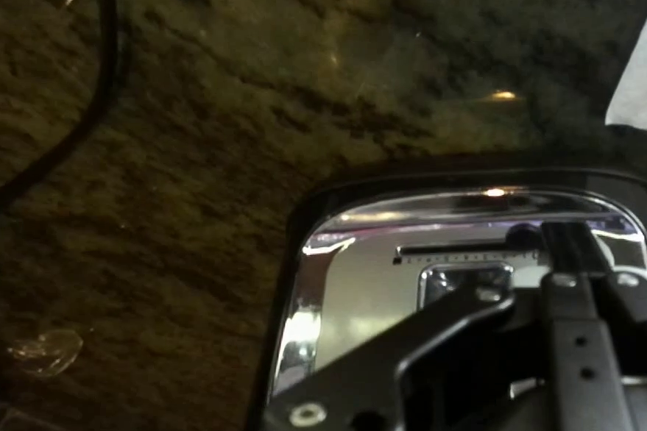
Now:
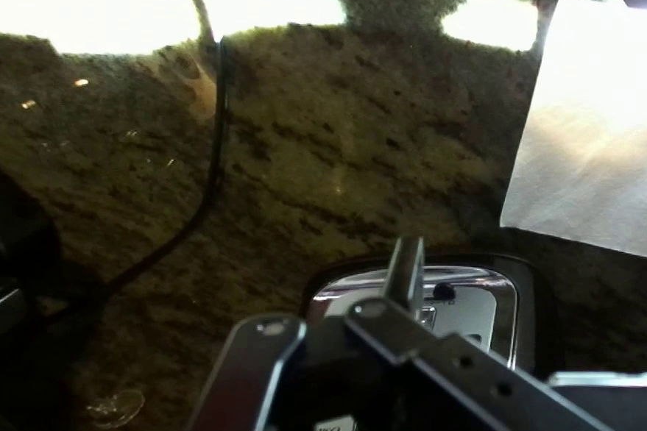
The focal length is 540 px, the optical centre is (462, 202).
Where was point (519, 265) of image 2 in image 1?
[632, 186]
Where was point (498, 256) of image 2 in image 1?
[597, 173]
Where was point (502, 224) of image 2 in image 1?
[608, 120]
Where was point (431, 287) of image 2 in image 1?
[503, 229]
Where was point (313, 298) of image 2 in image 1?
[305, 242]
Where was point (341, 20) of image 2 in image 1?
out of view
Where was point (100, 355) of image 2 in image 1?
[5, 291]
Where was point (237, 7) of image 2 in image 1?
out of view
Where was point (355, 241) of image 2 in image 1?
[363, 142]
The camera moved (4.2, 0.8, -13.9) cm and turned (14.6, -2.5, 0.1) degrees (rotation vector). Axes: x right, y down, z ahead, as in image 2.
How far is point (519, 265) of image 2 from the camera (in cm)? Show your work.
Match in image 1: (632, 186)
Lens distortion: small
Corrected for the turn = (632, 186) rotated by (-14.6, 2.5, -0.1) degrees = (663, 326)
Disparity in x = 663 − 519 = 144 px
Pixels from centre = 663 − 462 = 201 px
Depth = (focal length × move right − pixels from centre × move ahead) ÷ disparity = (540 × 4.2 − 201 × (-13.9)) ÷ 144 = (2268 − (-2793.9)) ÷ 144 = 5061.9 ÷ 144 = 35.2 cm
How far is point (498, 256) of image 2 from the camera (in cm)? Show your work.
Match in image 1: (597, 173)
Lens distortion: small
Corrected for the turn = (597, 173) rotated by (-14.6, 2.5, -0.1) degrees = (625, 312)
Disparity in x = 625 − 498 = 127 px
Pixels from centre = 625 − 462 = 163 px
Depth = (focal length × move right − pixels from centre × move ahead) ÷ disparity = (540 × 4.2 − 163 × (-13.9)) ÷ 127 = (2268 − (-2265.7)) ÷ 127 = 4533.7 ÷ 127 = 35.7 cm
